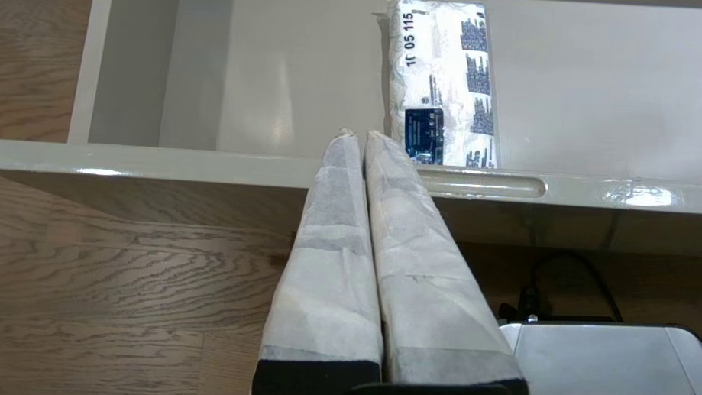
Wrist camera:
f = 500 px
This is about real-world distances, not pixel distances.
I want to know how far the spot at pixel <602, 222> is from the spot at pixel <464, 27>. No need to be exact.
258 millimeters

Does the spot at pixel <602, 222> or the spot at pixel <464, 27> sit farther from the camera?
the spot at pixel <464, 27>

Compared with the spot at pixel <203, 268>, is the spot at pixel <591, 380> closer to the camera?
yes

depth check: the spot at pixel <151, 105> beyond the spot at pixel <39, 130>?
no

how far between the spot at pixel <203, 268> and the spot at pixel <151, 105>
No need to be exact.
451 millimeters

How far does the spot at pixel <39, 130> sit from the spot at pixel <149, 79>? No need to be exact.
585 millimeters

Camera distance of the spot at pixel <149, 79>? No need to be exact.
457 millimeters

